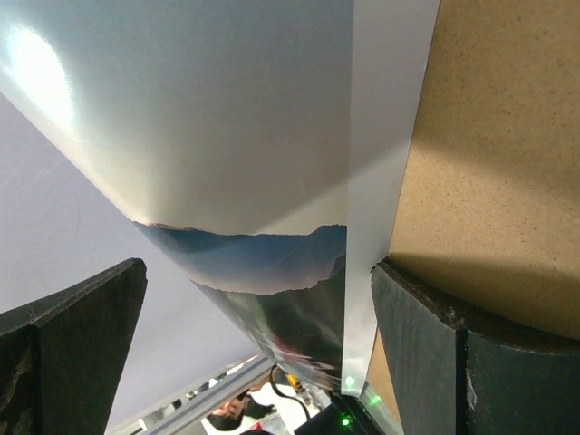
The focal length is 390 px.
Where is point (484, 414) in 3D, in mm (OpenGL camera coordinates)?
(35, -35, -72)

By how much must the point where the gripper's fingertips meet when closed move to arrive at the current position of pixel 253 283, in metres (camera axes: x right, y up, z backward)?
(-0.003, -0.007, -0.003)

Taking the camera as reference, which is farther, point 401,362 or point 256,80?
point 401,362

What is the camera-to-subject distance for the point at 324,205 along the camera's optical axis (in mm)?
116

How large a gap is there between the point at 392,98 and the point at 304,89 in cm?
1.9

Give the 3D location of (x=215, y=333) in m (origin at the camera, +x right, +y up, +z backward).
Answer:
(-0.131, -0.201, -0.680)

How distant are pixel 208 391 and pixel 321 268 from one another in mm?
675

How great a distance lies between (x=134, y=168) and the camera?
112 mm

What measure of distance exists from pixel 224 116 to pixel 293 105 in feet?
0.06

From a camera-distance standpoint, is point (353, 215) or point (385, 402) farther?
point (385, 402)

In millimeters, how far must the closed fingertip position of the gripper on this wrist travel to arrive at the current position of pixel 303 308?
34

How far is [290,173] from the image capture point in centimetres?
10.7

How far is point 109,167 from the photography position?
0.11m

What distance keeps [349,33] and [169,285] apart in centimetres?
55.2

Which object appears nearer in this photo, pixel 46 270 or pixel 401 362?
pixel 401 362

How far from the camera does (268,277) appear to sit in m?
0.15

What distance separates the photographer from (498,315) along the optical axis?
0.09 m

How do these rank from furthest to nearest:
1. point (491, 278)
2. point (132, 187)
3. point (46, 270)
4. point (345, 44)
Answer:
1. point (46, 270)
2. point (132, 187)
3. point (491, 278)
4. point (345, 44)

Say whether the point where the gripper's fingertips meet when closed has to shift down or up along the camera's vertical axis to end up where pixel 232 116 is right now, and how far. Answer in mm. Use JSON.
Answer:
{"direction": "up", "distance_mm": 42}

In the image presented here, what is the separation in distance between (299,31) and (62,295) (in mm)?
86

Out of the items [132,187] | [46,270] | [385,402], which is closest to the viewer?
[132,187]

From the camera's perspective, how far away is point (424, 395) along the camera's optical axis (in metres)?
0.10

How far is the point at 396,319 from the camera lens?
0.396 feet

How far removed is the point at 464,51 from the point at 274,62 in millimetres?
36

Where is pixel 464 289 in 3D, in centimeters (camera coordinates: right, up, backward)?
(4.8, -2.0, -11.1)

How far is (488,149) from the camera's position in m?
0.08

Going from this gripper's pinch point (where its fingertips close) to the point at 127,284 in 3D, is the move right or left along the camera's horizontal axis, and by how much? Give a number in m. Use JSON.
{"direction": "left", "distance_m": 0.042}
